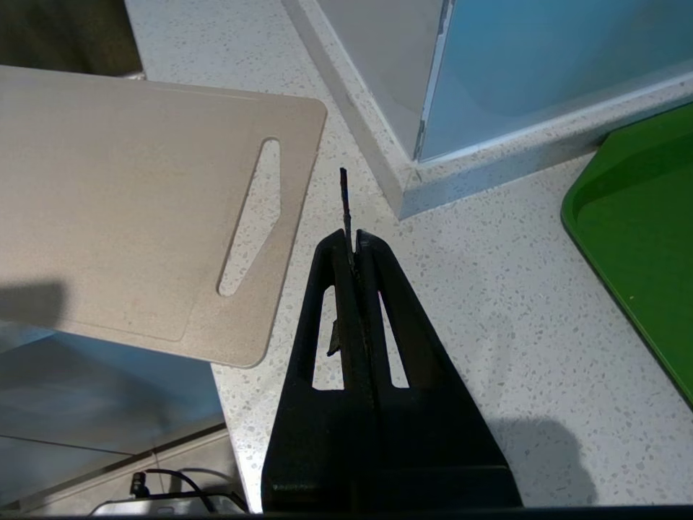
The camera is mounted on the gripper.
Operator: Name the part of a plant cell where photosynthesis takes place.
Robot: The chloroplast
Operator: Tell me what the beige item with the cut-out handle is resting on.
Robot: The beige cutting board is on the speckled counter.
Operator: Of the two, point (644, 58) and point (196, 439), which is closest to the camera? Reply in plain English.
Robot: Point (644, 58) is in front.
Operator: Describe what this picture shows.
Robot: A black gripper reaches over a speckled white counter, with a beige cutting board on the left and a green tray on the right.
